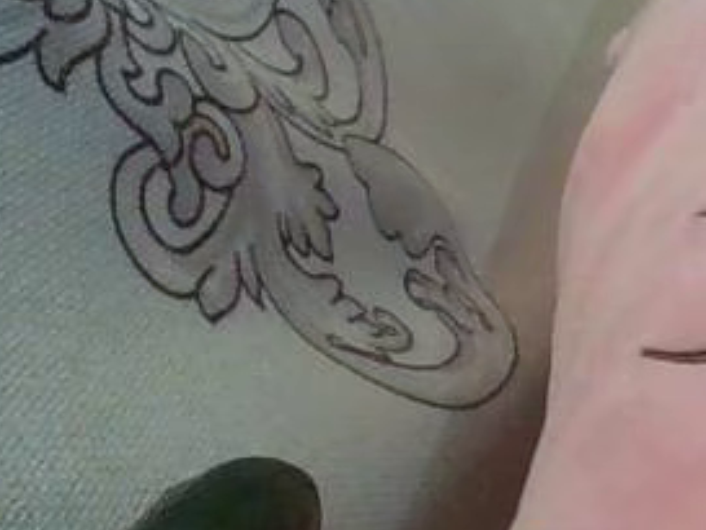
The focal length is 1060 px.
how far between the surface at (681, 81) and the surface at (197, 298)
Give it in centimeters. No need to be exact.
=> It comes to 10 cm.
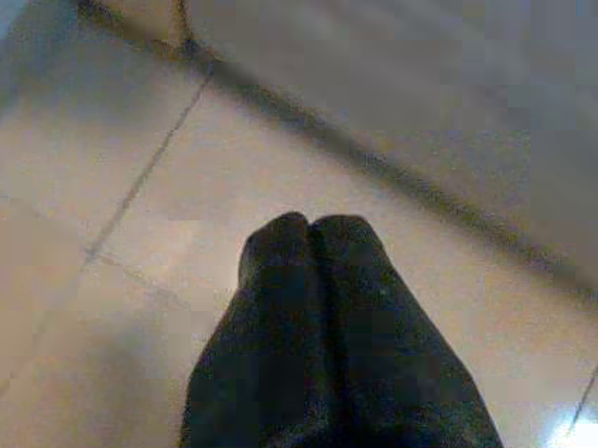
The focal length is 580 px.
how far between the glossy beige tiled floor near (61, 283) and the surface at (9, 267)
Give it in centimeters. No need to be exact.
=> It comes to 6 cm.
